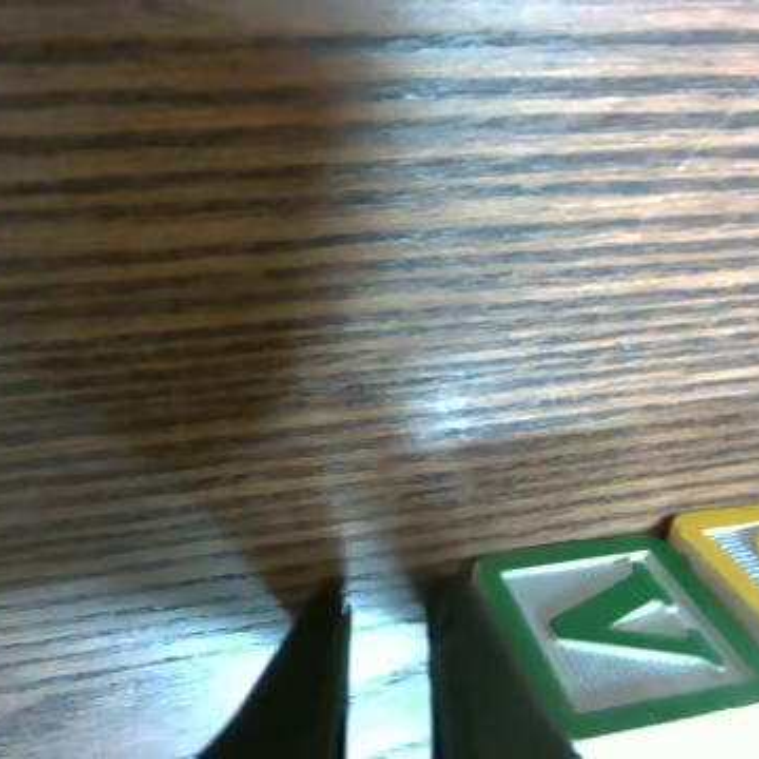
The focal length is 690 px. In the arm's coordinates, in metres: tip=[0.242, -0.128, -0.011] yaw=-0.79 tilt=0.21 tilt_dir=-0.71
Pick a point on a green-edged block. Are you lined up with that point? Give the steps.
Green-edged block: at (646, 673)
Spot straight below the gripper: (369, 612)
Error right in the image ≈ 0.032 m
Error up in the image ≈ 0.002 m
Image right, in the arm's axes = (cos(yaw), sin(yaw)) = (cos(-0.79), sin(-0.79)) = (0.704, -0.710)
Image up, in the arm's axes = (-sin(yaw), cos(yaw)) = (0.710, 0.704)
Move = error right × image right + error up × image up = 0.032 × (0.704, -0.710) + 0.002 × (0.710, 0.704) = (0.024, -0.021) m
Goal = tip + move = (0.242, -0.128) + (0.024, -0.021) = (0.266, -0.149) m
Length of the move = √(0.024² + (-0.021)²) = 0.032 m
Lined up (within 0.02 m)? 0.032 ≥ 0.02, so no
